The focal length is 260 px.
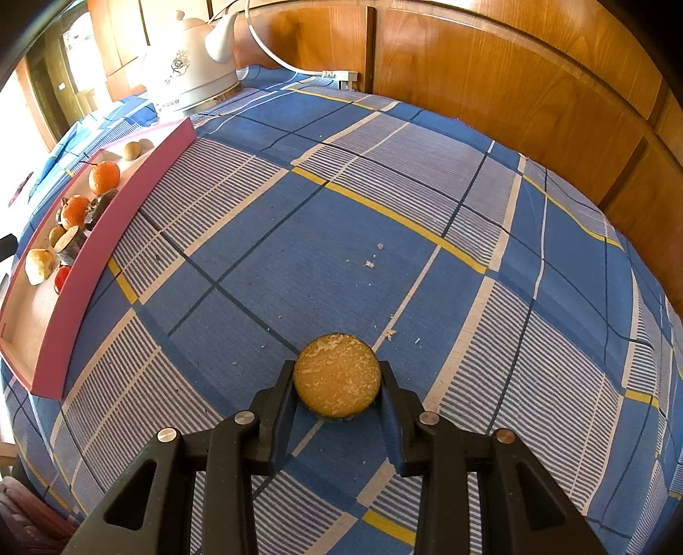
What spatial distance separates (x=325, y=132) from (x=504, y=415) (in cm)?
27.4

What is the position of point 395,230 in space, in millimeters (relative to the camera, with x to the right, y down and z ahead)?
(39, -45, 166)

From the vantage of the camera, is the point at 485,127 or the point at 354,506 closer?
the point at 354,506

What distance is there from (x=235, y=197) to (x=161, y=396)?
0.148 meters

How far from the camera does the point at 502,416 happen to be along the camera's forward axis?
0.111 m

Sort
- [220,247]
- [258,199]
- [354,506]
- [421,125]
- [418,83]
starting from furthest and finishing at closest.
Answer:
1. [418,83]
2. [421,125]
3. [258,199]
4. [220,247]
5. [354,506]

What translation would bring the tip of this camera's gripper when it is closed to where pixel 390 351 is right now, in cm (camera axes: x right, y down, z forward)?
(2.7, -0.9, 0.2)

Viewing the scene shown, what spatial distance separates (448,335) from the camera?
13.4 centimetres

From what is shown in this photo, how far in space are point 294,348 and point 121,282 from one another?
0.140m

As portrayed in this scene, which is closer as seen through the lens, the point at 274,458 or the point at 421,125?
the point at 274,458

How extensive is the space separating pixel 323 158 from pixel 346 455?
0.215 meters

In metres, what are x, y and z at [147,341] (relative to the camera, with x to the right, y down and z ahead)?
(-0.113, 0.026, 0.127)

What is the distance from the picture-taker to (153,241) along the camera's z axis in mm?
161

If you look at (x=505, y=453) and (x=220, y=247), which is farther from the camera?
(x=220, y=247)

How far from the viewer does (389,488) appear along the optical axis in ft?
0.321

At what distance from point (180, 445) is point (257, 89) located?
46.5 centimetres

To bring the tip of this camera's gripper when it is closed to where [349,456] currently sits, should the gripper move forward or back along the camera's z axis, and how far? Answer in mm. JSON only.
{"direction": "back", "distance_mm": 23}

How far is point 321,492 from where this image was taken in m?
0.097

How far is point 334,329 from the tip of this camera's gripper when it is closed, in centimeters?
2.1

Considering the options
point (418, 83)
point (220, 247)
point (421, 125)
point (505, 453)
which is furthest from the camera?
point (418, 83)

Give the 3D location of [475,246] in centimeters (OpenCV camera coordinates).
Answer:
(9.7, -3.6, 16.2)

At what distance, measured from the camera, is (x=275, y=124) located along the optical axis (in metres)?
0.232

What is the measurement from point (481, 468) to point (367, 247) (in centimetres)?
13.3

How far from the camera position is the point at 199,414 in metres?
0.112

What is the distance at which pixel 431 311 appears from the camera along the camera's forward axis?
14.1cm

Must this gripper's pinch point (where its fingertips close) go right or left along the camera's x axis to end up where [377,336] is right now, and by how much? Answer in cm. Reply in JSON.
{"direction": "right", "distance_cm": 2.0}

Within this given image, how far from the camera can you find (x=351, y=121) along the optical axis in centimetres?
23.7
